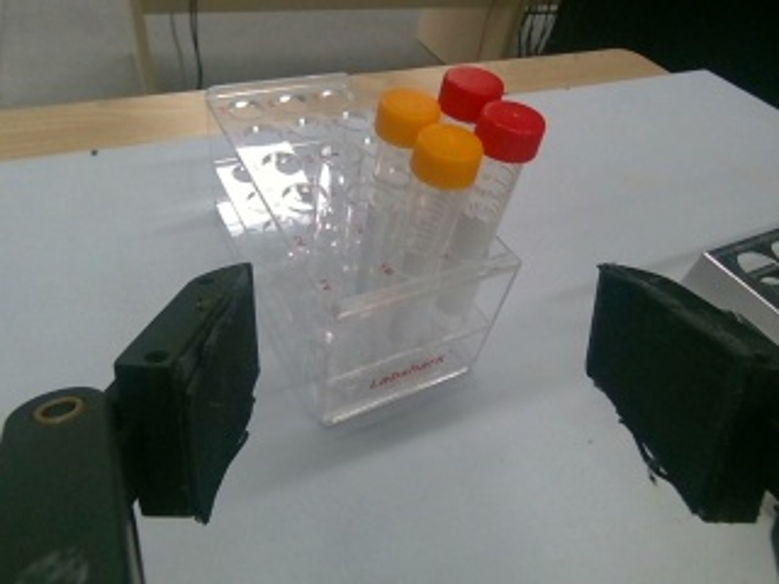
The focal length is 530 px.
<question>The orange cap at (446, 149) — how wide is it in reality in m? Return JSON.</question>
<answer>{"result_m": 0.020}</answer>
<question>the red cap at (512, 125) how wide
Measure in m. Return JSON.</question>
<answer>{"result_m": 0.020}</answer>
